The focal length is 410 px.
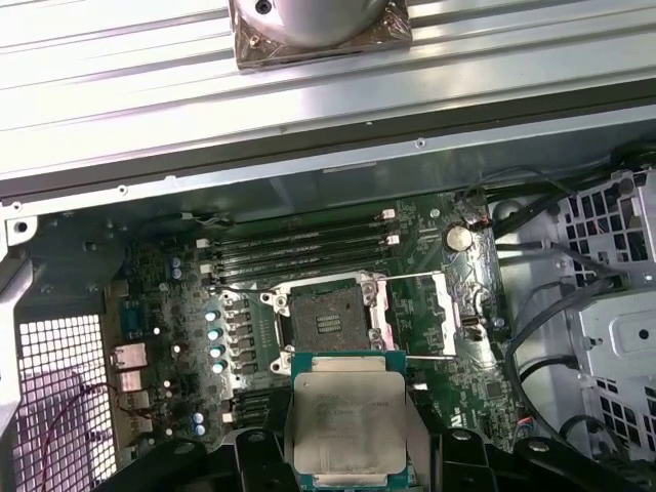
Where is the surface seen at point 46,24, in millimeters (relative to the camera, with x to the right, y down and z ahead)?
(-257, -209, 371)

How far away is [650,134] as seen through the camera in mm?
253

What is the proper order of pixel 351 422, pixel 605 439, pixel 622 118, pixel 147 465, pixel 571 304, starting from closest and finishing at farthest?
pixel 147 465 → pixel 351 422 → pixel 622 118 → pixel 571 304 → pixel 605 439

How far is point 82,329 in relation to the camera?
0.273 m

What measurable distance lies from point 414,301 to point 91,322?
240mm

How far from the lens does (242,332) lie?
320 millimetres

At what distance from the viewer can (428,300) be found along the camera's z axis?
326 mm

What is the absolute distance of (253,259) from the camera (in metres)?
0.330

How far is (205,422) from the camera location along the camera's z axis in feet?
1.047

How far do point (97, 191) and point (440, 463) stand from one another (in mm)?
177

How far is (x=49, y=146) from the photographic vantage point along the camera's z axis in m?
0.365

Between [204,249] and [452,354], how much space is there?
0.213m

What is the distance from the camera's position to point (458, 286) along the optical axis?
32.7cm

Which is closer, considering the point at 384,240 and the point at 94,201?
the point at 94,201

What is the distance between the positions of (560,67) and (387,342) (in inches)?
11.35

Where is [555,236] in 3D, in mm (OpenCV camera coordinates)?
(196, -12, 344)

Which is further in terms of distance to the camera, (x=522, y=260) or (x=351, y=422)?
(x=522, y=260)
